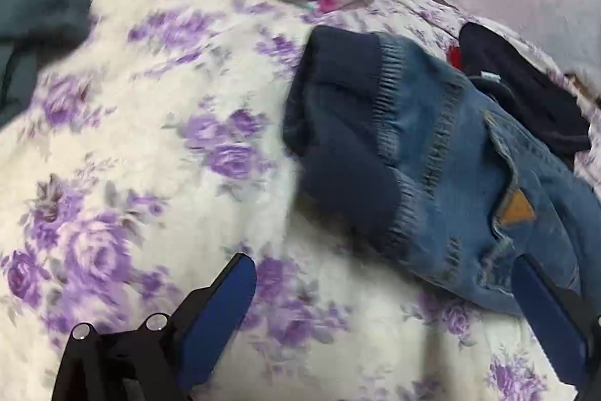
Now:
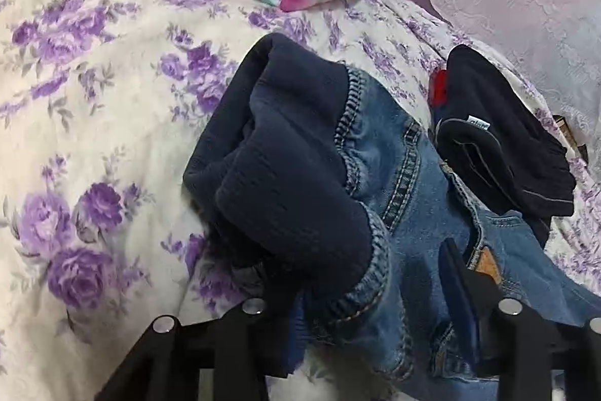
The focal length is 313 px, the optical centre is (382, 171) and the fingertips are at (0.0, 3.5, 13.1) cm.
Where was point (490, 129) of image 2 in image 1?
[503, 83]
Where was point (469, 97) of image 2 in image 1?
[483, 64]
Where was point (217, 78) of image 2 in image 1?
[295, 55]
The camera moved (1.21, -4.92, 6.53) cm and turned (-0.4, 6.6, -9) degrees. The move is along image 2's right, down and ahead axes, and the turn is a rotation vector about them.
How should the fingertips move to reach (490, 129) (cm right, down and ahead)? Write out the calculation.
Match in image 1: (503, 83)
Lens distortion: too large to triangulate
Depth: about 31.8 cm
Right of the camera: about 11.6 cm
Down from the camera: about -4.5 cm
Offset = (right, down, depth) - fingertips = (11.6, -4.5, 31.8) - (0.0, 3.5, 13.1) = (11.6, -8.0, 18.7) cm
Between the fingers? no
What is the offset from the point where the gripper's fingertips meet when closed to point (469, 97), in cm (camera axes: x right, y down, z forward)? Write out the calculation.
Match in image 1: (483, 64)
Lens distortion: too large to triangulate
Depth: about 33.1 cm
Right of the camera: about 9.7 cm
Down from the camera: about -8.2 cm
Offset = (right, down, depth) - fingertips = (9.7, -8.2, 33.1) - (0.0, 3.5, 13.1) = (9.7, -11.7, 20.0) cm
Between the fingers? no
